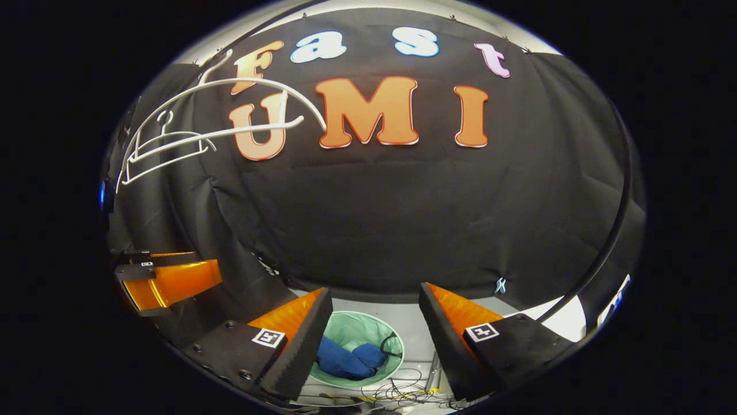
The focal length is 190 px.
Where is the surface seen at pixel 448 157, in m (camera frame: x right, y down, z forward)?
(0.308, -0.247, 0.658)

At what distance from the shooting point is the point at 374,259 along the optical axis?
0.914 meters

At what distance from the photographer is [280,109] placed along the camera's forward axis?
1.742ft

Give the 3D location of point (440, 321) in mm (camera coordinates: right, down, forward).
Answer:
(43, 76, 89)

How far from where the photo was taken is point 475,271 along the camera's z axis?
3.074ft

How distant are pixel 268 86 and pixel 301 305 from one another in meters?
0.801

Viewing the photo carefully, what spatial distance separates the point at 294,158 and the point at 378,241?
1.833 feet

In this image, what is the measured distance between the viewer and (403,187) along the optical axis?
724mm

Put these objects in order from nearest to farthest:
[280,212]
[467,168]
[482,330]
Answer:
[482,330] < [467,168] < [280,212]

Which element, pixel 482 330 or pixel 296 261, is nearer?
pixel 482 330

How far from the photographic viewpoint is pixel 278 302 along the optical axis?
38.66 inches

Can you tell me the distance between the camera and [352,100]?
1.835ft

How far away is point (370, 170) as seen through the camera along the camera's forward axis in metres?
0.693

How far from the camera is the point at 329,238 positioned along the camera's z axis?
855 millimetres

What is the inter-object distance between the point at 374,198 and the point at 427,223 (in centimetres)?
27.3

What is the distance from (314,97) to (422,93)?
0.406 meters

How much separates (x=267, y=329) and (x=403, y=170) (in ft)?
2.282

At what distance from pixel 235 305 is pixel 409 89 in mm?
1499

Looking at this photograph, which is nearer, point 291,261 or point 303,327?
point 303,327

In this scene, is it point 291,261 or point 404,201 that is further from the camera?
point 291,261

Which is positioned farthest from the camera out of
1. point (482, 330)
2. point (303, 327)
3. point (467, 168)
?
point (467, 168)

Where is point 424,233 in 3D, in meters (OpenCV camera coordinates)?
(0.248, 0.114, 0.826)

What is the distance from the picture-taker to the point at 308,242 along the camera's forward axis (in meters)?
0.875
